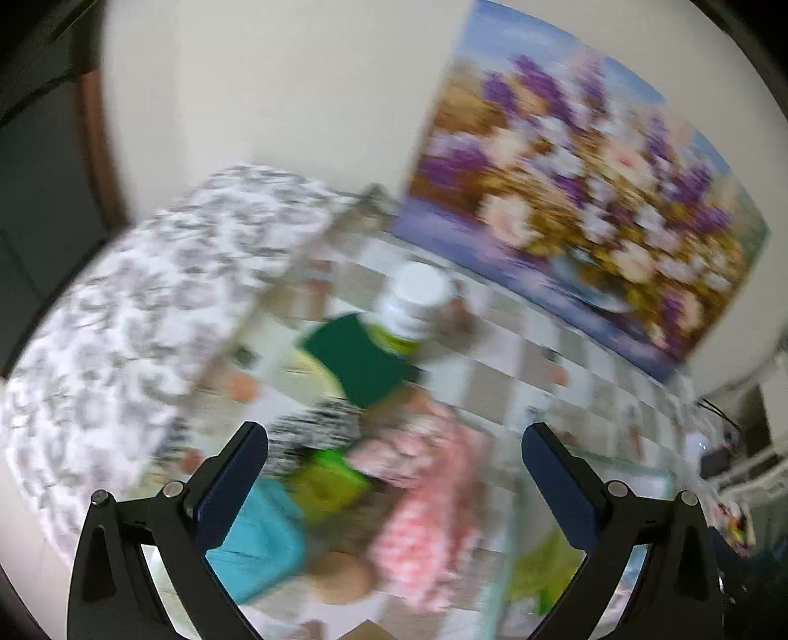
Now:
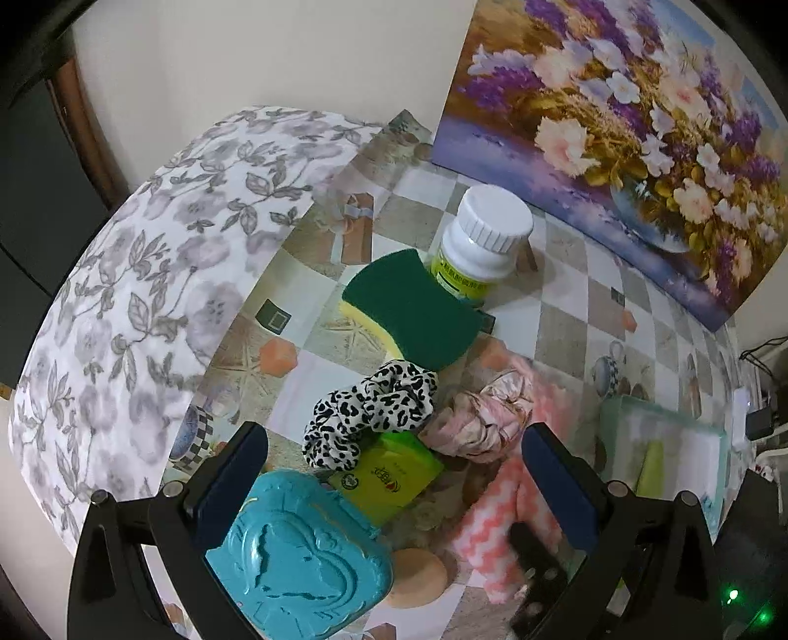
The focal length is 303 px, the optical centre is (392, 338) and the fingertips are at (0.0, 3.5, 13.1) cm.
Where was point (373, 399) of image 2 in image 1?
[312, 425]
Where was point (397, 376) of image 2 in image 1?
[331, 410]
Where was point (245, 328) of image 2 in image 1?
[221, 362]
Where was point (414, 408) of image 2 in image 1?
[343, 436]
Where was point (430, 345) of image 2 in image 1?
[361, 388]
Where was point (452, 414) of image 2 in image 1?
[377, 444]
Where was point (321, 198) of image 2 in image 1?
[294, 261]
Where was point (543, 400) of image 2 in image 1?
[457, 438]
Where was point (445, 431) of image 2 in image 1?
[371, 457]
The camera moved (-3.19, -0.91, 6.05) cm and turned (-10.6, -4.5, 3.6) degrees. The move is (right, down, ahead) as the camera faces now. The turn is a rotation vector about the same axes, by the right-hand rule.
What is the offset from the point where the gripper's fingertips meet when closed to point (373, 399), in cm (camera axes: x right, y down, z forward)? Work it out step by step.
In image 1: (312, 425)
Lens distortion: too large to triangulate
Depth ≈ 16.9 cm
Right of the camera = (x - centre x) * depth / focal length = (373 - 392) * 16.9 / 303 = -1.1 cm
Down from the camera = (y - centre y) * depth / focal length = (399 - 338) * 16.9 / 303 = 3.4 cm
Offset = (right, down, depth) - fingertips = (-1.1, 3.4, 16.9) - (0.0, 3.5, 13.1) = (-1.1, -0.1, 3.8) cm
Between the fingers? no
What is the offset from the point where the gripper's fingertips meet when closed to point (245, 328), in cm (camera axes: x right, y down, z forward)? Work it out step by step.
In image 1: (221, 362)
Lens distortion: too large to triangulate
Depth ≈ 21.6 cm
Right of the camera ≈ -11.4 cm
Down from the camera ≈ -0.8 cm
Offset = (right, down, depth) - fingertips = (-11.4, -0.8, 21.6) - (0.0, 3.5, 13.1) = (-11.4, -4.3, 8.5) cm
Between the fingers? no
